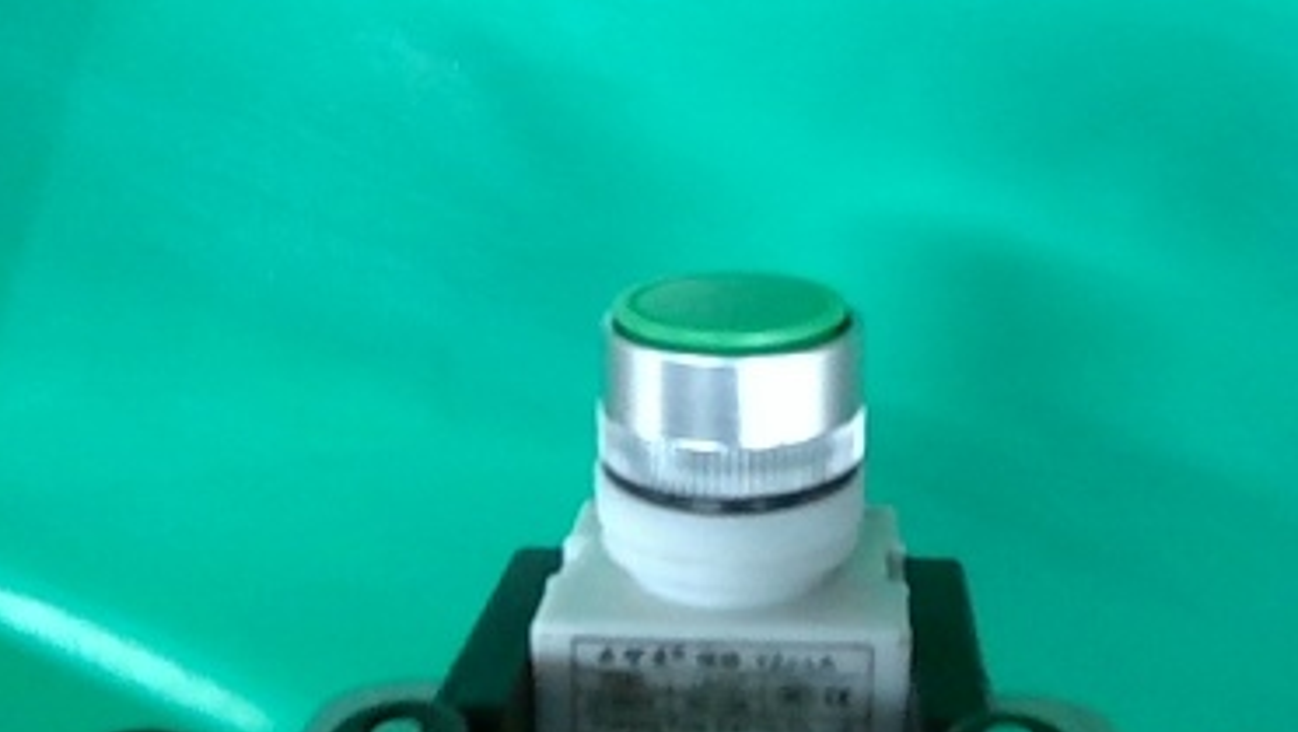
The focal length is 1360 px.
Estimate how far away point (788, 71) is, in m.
0.218
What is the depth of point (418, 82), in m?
0.223
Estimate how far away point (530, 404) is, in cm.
23.5
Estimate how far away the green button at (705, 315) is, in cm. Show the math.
Real size ≈ 2.4 cm
Edges: (614, 315), (848, 315)
Size in pixels = 848 − 614 = 234 px
Depth = focal length × real size ÷ size in pixels = 1360 × 2.4 ÷ 234 = 13.9 cm
